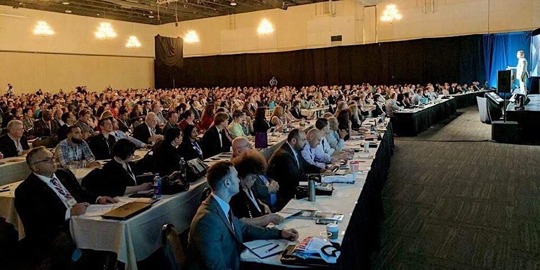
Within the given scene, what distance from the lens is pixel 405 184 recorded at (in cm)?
673

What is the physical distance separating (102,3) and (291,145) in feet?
61.5

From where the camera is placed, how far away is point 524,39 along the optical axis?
18469 mm

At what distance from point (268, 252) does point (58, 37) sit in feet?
76.1

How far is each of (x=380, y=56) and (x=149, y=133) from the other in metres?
16.9

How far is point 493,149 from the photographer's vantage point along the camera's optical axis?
368 inches

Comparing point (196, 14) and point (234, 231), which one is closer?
point (234, 231)

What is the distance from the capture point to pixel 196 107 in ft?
46.3

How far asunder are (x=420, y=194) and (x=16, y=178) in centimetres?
545

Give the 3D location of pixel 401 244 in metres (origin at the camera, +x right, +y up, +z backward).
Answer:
(1.33, -1.11, -4.41)

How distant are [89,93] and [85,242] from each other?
20438 millimetres

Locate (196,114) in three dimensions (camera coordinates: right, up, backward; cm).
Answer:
(-215, 60, -1277)

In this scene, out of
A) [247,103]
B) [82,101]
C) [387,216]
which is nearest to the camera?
[387,216]

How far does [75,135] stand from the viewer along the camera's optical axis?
5.58m

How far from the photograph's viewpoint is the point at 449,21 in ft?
65.2

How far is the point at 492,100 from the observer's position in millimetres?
12266

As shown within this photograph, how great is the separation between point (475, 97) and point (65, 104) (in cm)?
1667

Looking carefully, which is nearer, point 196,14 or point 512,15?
point 512,15

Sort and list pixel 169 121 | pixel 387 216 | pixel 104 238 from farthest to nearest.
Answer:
pixel 169 121 > pixel 387 216 > pixel 104 238

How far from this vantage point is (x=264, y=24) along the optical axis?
2294 cm

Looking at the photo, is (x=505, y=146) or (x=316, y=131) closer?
(x=316, y=131)

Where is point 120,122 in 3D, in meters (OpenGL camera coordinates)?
(-3.19, 0.26, -9.27)

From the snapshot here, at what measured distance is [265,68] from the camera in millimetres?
25688
